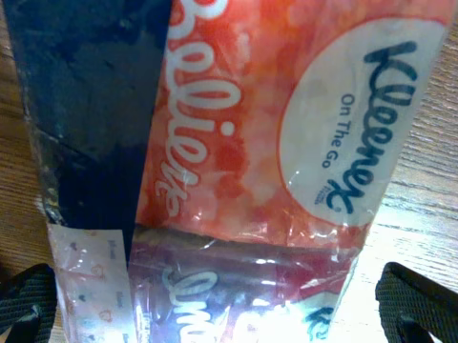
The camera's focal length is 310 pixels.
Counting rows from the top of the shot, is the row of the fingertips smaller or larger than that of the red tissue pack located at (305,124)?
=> larger
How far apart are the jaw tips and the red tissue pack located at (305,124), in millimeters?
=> 61 mm
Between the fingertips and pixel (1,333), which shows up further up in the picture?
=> the fingertips
